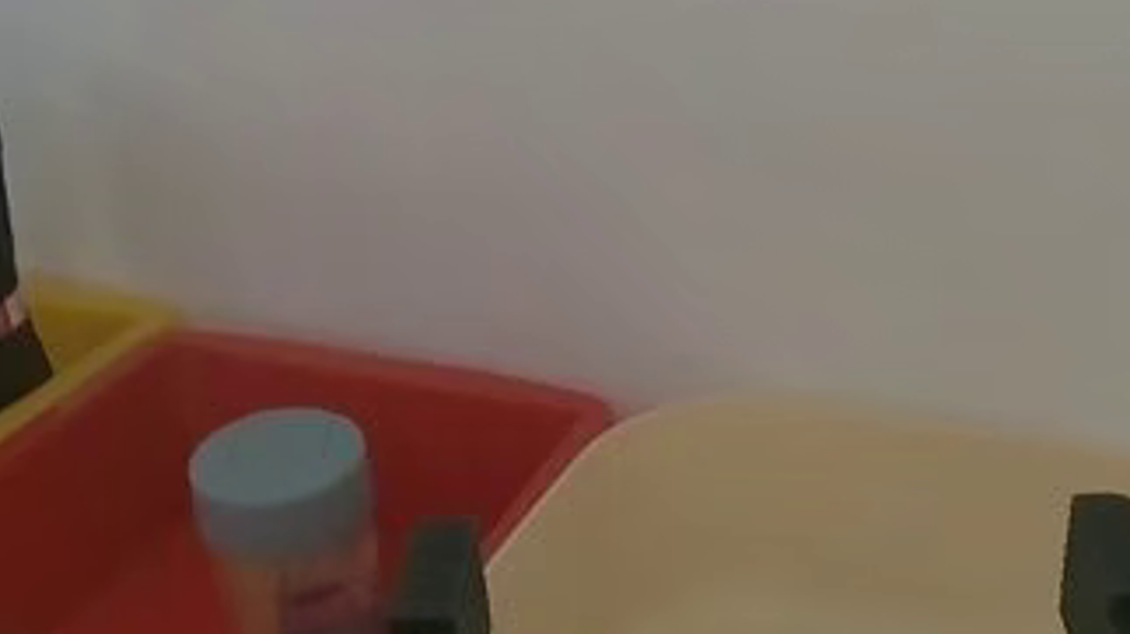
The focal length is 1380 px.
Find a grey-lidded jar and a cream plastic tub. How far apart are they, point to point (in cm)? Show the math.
Grey-lidded jar: pixel (281, 481), depth ≈ 38.4 cm
Cream plastic tub: pixel (778, 607), depth ≈ 44.7 cm
Difference in the image plane ≈ 15.0 cm
Depth difference = 44.7 - 38.4 = 6.3 cm
Total distance = √(difference in the image plane² + depth difference²) = √(15.0² + 6.3²) = 16.3 cm
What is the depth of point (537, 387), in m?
0.46
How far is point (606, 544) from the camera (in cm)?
42.1
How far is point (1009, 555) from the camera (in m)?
0.43
